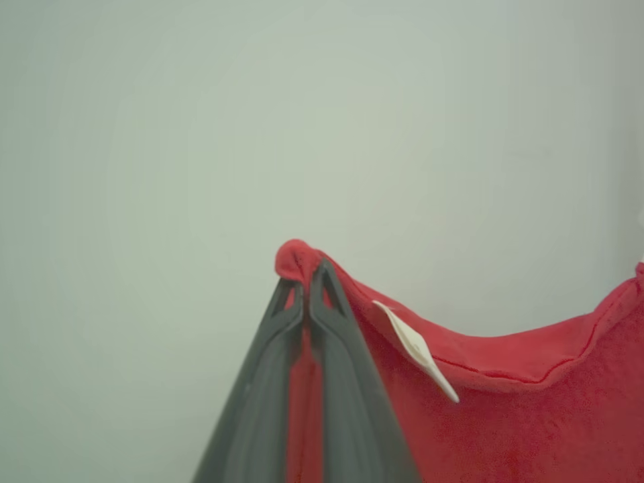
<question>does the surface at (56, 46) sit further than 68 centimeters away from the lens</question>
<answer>no</answer>
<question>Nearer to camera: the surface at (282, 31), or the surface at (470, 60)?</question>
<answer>The surface at (282, 31) is closer.</answer>
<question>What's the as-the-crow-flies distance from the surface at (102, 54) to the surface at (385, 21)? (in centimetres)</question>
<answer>approx 36.3 centimeters</answer>
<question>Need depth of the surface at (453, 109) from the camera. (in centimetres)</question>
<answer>It's about 49.6 centimeters away.</answer>
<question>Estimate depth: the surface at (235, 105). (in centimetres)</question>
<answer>Around 42.5 centimeters.</answer>
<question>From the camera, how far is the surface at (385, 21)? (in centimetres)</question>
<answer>The camera is 44.6 centimeters from the surface at (385, 21).</answer>
